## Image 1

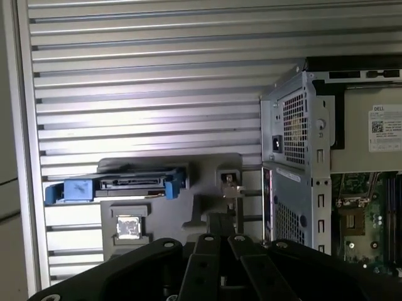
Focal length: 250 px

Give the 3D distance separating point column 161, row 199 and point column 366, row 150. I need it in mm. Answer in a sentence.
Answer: I get 269 millimeters.
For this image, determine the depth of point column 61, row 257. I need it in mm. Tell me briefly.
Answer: Around 388 millimeters.
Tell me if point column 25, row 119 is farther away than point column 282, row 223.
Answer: yes
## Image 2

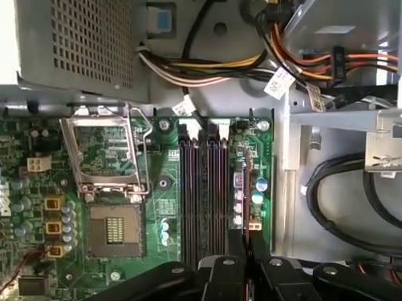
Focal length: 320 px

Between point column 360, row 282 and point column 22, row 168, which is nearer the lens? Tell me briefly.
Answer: point column 360, row 282
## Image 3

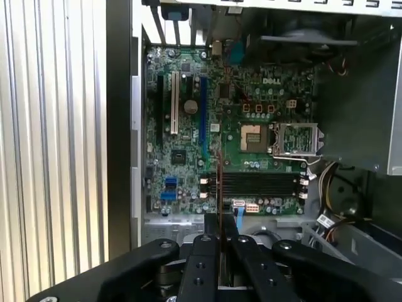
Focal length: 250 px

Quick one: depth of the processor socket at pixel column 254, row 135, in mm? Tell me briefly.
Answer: Roughly 370 millimeters from the viewpoint.
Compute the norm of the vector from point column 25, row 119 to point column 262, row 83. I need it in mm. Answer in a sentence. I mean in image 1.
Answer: I get 369 millimeters.
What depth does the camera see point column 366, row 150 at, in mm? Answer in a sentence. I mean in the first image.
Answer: Point column 366, row 150 sits about 223 millimeters away.
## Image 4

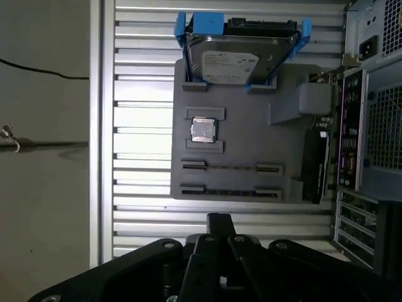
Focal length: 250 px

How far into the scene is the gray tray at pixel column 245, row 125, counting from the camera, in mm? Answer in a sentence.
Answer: Its depth is about 365 millimeters.
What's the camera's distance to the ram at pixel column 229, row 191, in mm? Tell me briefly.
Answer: Depth: 370 millimeters.
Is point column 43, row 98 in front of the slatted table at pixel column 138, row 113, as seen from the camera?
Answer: no
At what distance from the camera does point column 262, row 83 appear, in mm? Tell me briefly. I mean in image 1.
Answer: Roughly 373 millimeters.
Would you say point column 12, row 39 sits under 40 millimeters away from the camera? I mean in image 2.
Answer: no
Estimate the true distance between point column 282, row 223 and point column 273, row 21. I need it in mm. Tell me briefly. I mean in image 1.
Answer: approx 291 millimeters
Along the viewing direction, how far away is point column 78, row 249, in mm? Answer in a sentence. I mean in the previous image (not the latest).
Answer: It's about 389 millimeters away.
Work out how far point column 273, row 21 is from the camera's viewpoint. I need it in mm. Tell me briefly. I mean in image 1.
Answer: Roughly 368 millimeters from the viewpoint.
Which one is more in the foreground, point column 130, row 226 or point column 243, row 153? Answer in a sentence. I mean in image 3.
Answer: It's point column 130, row 226.
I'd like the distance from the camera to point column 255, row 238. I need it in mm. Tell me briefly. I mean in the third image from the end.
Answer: Estimated at 149 millimeters.
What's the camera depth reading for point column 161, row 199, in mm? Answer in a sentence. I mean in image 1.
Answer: It's about 375 millimeters away.
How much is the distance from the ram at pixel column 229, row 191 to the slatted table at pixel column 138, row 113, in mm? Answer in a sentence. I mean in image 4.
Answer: That's roughly 179 millimeters.
